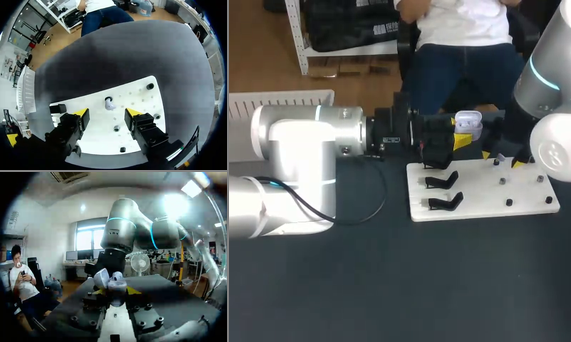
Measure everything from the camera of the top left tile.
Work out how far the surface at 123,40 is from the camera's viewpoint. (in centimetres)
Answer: Somewhere near 16.6 centimetres.
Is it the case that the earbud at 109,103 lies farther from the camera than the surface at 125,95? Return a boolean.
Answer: False
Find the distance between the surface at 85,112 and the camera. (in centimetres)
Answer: Somewhere near 10.5 centimetres.
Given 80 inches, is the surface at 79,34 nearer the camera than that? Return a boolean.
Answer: True
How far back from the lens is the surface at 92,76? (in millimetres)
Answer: Approximately 165 millimetres.
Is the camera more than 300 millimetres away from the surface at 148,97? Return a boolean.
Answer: False
